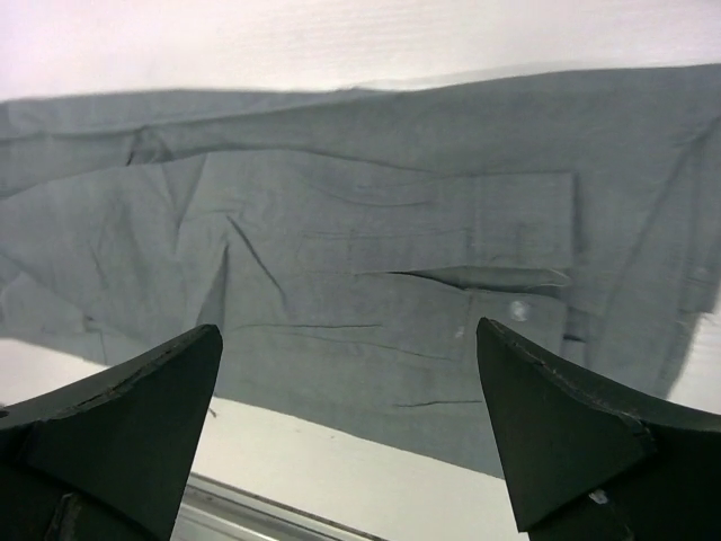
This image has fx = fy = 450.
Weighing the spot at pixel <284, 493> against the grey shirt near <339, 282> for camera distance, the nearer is the grey shirt near <339, 282>.
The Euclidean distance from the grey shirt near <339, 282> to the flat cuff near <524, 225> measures 12 cm.
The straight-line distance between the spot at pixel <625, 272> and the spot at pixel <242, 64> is 26 cm.
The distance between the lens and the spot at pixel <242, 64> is 28 cm.
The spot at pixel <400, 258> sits 27 cm from the camera.
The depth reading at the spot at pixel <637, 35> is 20 cm.
